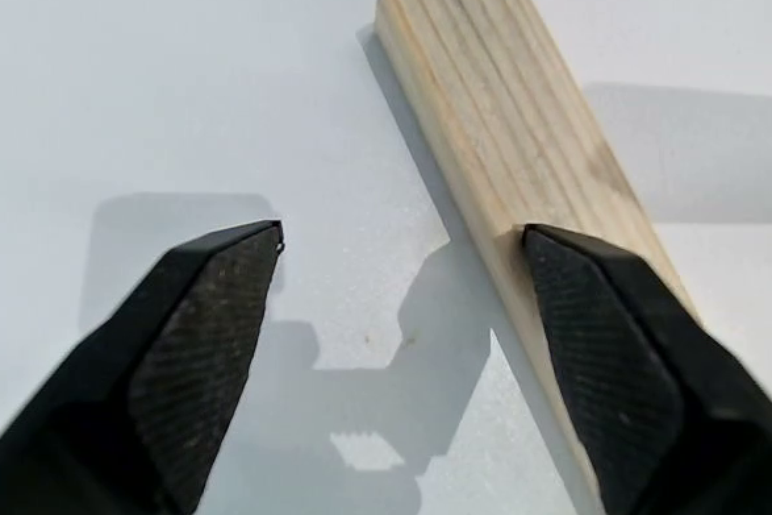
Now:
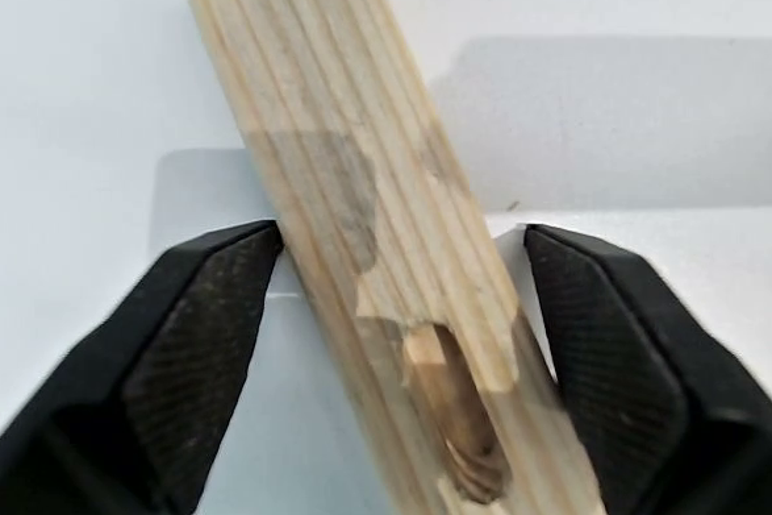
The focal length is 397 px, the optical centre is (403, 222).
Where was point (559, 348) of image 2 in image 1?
on the gripper
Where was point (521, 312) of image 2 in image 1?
hidden
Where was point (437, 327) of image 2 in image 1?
hidden
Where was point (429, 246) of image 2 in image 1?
hidden
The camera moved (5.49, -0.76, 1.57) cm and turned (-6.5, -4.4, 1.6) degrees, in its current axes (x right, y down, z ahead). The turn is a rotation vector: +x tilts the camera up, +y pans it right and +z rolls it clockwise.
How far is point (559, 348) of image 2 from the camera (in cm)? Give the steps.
Match in image 1: it moves with the camera, so can't triangulate
Estimated depth ≈ 8.3 cm
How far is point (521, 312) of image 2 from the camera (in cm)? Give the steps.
Match in image 1: hidden, so can't triangulate
Estimated depth ≈ 8.5 cm
